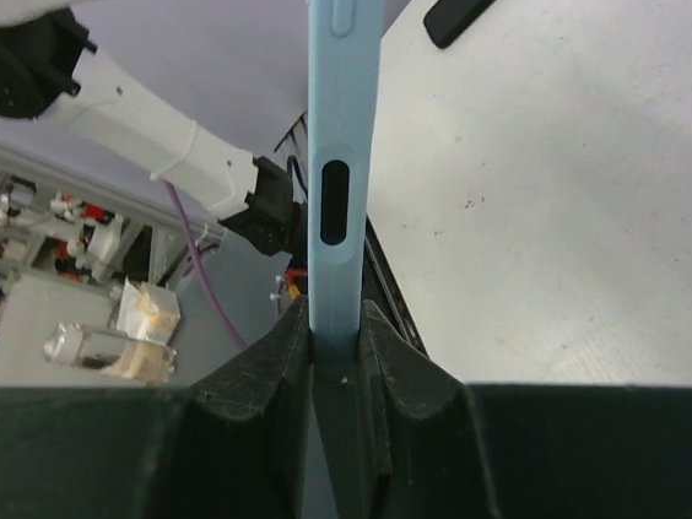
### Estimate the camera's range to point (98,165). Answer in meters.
0.738 m

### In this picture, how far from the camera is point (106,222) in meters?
1.485 m

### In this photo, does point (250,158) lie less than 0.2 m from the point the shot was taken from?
no

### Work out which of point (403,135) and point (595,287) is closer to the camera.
point (595,287)

